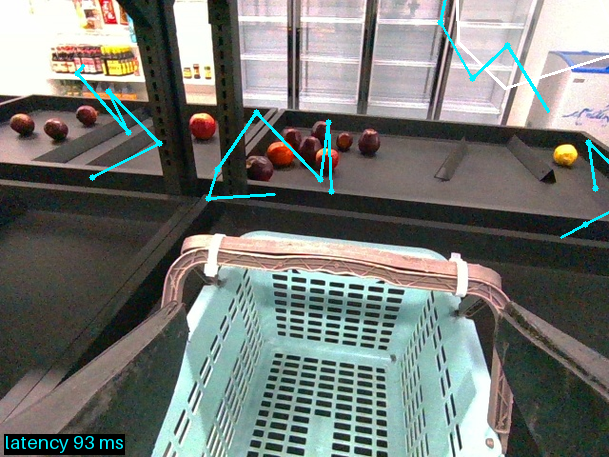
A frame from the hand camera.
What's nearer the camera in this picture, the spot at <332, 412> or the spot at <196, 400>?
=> The spot at <196, 400>
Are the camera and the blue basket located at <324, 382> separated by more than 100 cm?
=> No
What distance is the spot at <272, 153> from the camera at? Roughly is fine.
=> 126 cm
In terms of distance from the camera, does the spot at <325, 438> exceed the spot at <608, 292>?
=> No
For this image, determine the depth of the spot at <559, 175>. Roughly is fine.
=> 123 cm
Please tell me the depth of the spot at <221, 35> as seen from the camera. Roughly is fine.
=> 71 cm
